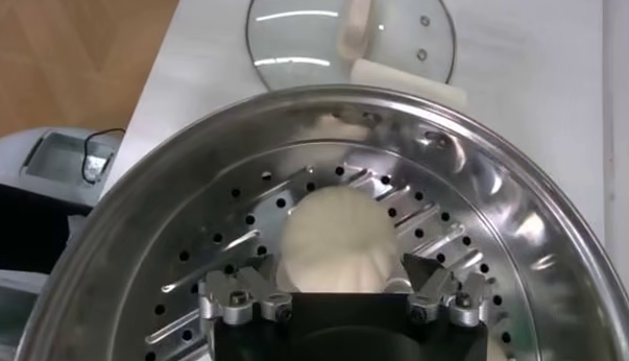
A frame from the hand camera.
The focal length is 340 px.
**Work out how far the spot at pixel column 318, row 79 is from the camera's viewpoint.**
approximately 43.7 cm

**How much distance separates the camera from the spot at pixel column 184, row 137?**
approximately 17.7 cm

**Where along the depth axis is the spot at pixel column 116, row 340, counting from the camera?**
approximately 21.0 cm

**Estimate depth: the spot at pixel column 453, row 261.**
approximately 24.0 cm

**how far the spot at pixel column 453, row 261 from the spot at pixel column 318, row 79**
approximately 28.6 cm

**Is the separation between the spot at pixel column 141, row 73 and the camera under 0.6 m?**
no

